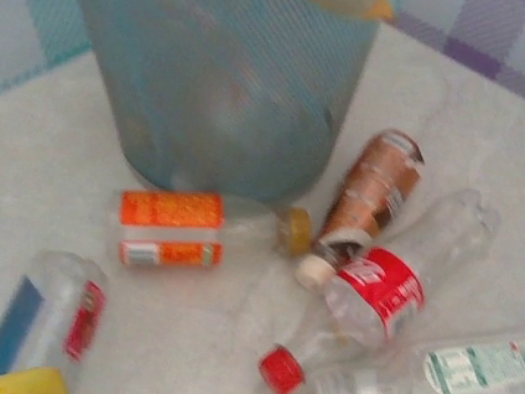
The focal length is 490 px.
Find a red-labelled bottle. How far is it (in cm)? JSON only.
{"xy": [377, 296], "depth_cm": 34.7}
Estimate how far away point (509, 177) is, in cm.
52.5
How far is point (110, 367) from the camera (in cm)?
35.0
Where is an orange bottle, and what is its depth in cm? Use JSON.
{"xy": [172, 228], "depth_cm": 36.2}
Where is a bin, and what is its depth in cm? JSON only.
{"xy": [229, 60], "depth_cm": 29.7}
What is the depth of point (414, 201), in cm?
48.5
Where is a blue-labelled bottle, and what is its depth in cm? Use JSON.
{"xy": [43, 321], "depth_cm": 31.4}
